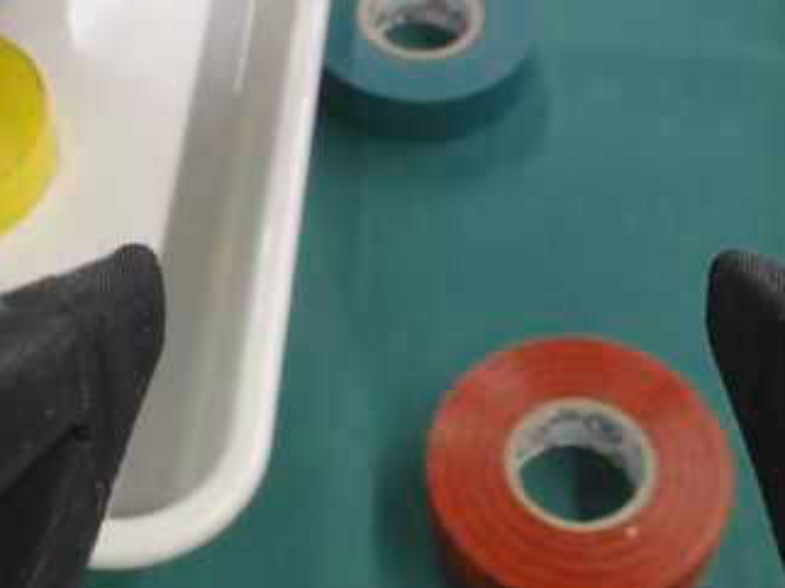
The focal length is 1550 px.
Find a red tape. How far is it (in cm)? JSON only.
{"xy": [557, 577], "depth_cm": 35.5}
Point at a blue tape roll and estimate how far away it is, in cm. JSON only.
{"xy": [393, 89], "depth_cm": 44.9}
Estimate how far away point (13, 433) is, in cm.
12.5
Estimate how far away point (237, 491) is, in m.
0.339
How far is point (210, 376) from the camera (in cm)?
40.4
